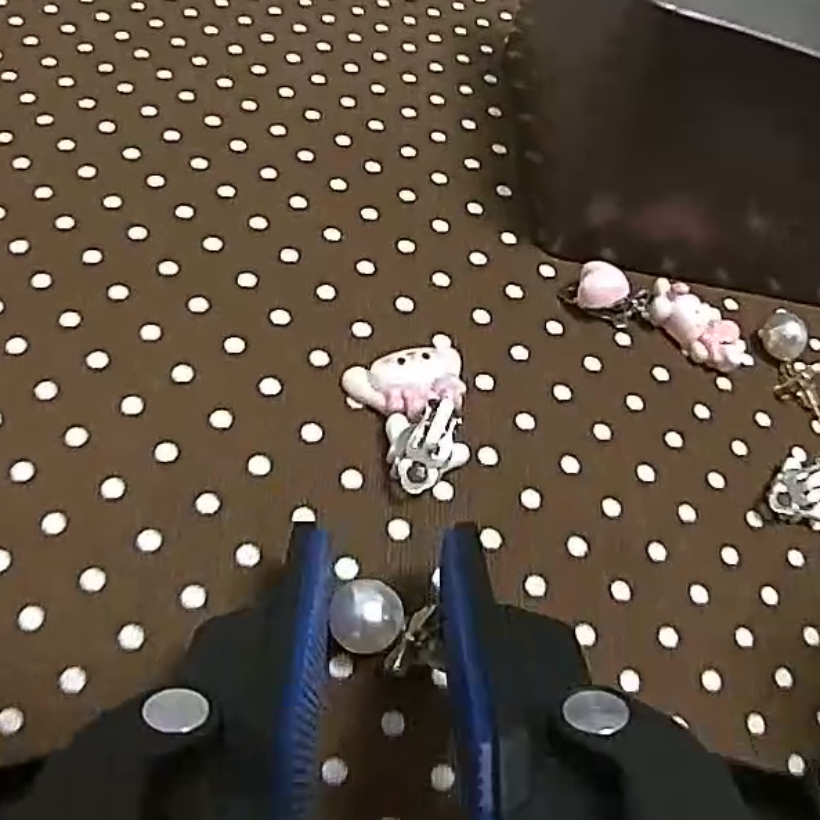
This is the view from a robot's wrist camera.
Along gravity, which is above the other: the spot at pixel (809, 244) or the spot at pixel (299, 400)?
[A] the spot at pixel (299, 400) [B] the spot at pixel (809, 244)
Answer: [B] the spot at pixel (809, 244)
